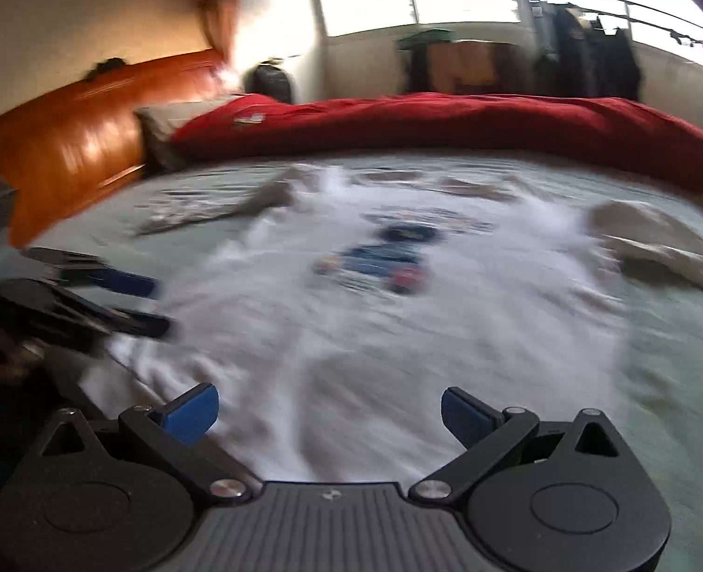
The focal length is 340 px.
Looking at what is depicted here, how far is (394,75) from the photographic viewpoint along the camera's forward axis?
7.489 feet

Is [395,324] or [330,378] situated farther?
[395,324]

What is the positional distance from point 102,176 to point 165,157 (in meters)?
0.29

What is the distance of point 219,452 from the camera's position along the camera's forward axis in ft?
0.56

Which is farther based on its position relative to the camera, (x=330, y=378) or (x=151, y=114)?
(x=151, y=114)

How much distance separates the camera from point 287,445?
0.17m

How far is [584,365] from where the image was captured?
0.591ft

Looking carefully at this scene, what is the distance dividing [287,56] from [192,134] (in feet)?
4.74

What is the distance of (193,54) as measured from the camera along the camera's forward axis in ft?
4.62

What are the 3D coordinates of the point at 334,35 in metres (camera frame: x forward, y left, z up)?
(2.351, 0.107, 2.089)

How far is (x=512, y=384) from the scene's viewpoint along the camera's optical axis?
0.591 feet

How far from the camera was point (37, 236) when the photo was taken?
88.4 centimetres

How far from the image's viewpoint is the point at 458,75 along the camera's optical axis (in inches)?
61.41

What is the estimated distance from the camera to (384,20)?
210.5cm

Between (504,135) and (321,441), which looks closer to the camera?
(321,441)

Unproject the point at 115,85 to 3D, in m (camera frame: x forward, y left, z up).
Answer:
(1.088, 1.019, 0.914)

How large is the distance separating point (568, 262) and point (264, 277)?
27.9 cm

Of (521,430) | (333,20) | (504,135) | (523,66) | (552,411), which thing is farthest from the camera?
(333,20)

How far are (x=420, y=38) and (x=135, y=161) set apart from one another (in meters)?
1.62

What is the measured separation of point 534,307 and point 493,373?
0.243ft

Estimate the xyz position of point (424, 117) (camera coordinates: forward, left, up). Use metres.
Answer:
(0.719, -0.169, 0.384)

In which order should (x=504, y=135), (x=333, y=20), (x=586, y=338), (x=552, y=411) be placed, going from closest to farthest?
(x=552, y=411) → (x=586, y=338) → (x=504, y=135) → (x=333, y=20)

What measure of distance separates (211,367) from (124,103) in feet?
5.13
